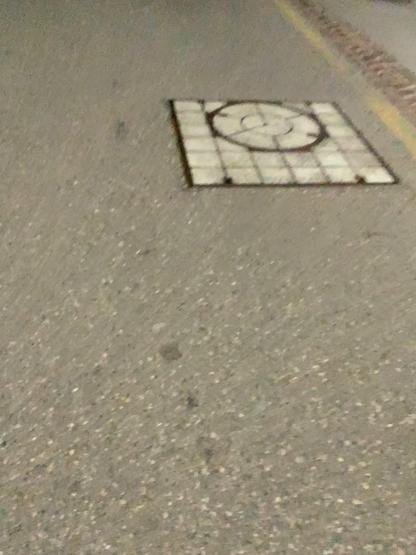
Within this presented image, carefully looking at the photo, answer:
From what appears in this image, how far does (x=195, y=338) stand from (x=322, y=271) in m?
0.69

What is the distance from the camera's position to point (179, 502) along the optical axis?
56.7 inches

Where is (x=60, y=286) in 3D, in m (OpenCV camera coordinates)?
(-0.56, 0.04, 2.07)

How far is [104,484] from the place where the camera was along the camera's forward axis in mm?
1461

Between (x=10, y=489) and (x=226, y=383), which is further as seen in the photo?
(x=226, y=383)

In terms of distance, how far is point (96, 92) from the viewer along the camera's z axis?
12.0 ft

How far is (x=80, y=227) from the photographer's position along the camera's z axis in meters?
2.39

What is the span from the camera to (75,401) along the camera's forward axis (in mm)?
1664

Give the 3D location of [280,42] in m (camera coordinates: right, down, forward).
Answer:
(0.65, -2.10, 4.95)

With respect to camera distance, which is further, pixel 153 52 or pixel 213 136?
pixel 153 52

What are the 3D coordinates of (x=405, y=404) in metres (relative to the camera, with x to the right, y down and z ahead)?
(0.63, 0.40, 1.78)

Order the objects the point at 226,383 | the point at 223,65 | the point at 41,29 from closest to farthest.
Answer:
1. the point at 226,383
2. the point at 223,65
3. the point at 41,29

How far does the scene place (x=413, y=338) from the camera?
2.02 m

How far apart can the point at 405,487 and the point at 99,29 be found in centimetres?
464

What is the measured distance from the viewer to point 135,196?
2.64 metres

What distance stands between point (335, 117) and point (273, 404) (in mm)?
2429

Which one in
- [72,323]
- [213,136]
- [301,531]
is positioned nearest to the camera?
[301,531]

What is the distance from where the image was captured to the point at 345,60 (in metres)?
4.62

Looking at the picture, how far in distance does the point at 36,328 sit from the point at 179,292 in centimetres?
54

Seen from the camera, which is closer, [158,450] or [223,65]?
[158,450]

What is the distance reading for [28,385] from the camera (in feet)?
5.55

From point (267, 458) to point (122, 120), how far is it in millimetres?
2367

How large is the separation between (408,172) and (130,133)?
5.16ft
